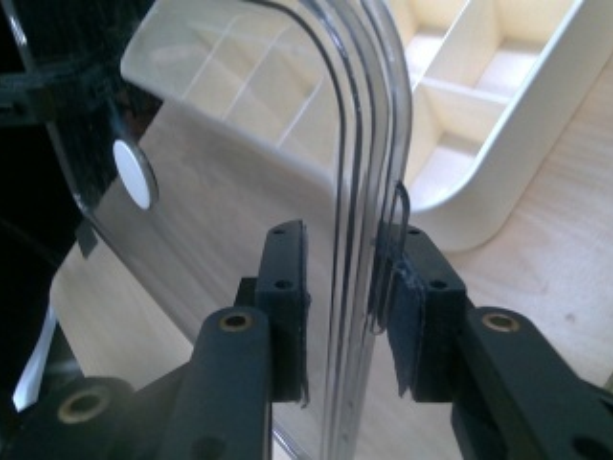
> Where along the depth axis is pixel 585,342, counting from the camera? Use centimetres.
16.9 cm from the camera.
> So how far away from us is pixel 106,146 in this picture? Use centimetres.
Estimated at 30.1 cm.
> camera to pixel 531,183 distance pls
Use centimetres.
Close to 20.1 cm.
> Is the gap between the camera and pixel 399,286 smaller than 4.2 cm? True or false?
False.
